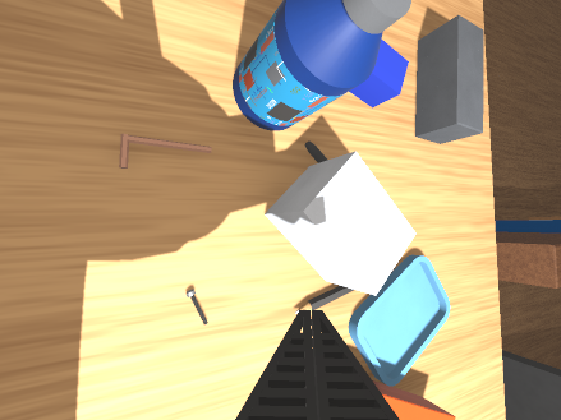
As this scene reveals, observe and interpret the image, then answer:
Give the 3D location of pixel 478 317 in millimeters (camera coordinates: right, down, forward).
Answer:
(230, 124, 348)

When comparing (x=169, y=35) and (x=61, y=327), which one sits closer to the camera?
(x=61, y=327)

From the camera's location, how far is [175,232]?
20.9 centimetres

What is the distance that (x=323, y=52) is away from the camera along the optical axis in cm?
15.0

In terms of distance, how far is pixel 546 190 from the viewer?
7.003ft

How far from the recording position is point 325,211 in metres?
0.190

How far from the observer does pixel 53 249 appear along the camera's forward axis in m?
0.181

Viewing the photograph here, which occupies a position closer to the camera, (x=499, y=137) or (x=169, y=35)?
(x=169, y=35)

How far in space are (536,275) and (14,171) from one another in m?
1.219

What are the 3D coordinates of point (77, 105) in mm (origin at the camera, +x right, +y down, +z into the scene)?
(-121, -63, 188)

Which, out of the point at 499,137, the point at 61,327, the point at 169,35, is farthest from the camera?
the point at 499,137

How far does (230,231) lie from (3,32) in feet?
0.560

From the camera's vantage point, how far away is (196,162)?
0.217 m

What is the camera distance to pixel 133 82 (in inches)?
7.95

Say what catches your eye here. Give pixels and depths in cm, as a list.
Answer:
- pencil (325,298): 24.8 cm
- bolt (197,305): 20.9 cm
- block (344,224): 19.6 cm
- bottle (317,46): 14.9 cm
- tray (400,319): 29.1 cm
- plug (315,152): 25.1 cm

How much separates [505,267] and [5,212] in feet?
4.065

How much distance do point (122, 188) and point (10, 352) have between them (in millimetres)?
103

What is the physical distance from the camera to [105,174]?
0.193 meters
